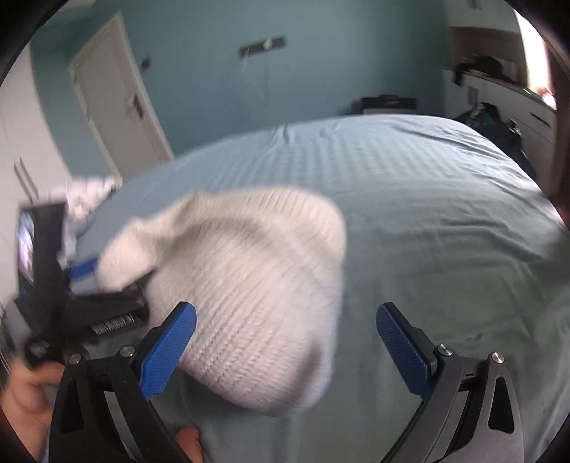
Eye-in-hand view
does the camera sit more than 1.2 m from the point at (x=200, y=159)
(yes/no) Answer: no
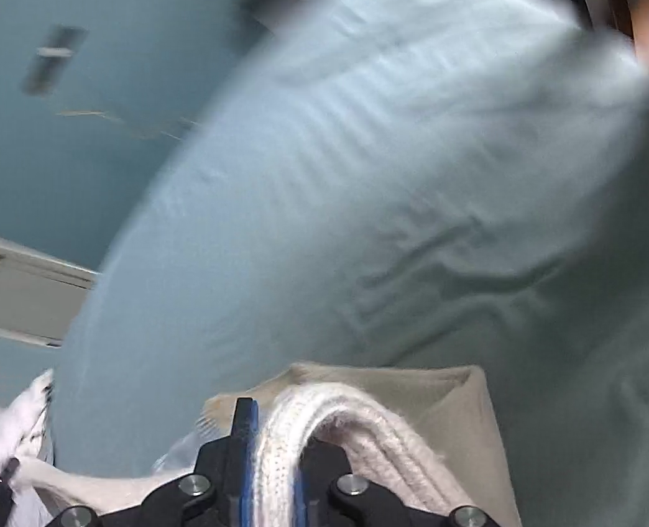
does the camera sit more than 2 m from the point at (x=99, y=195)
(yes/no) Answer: no
